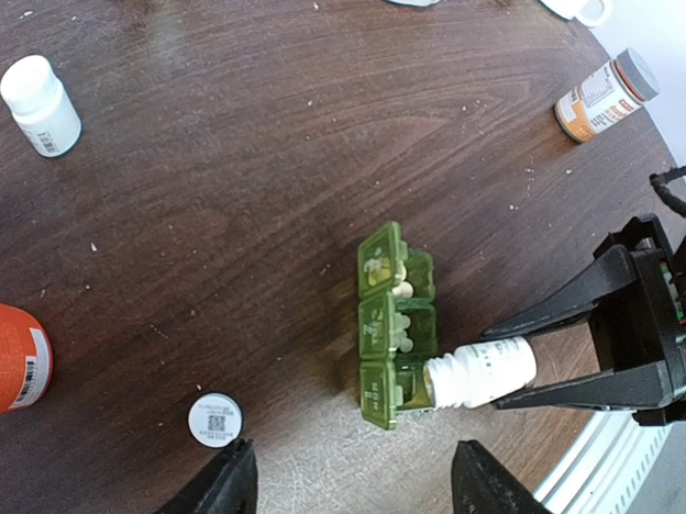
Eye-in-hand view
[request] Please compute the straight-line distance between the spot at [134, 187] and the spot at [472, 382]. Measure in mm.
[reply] 200
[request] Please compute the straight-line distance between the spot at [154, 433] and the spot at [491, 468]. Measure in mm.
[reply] 159
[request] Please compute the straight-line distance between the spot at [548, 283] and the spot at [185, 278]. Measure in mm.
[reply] 251
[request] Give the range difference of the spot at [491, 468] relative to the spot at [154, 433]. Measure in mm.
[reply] -82
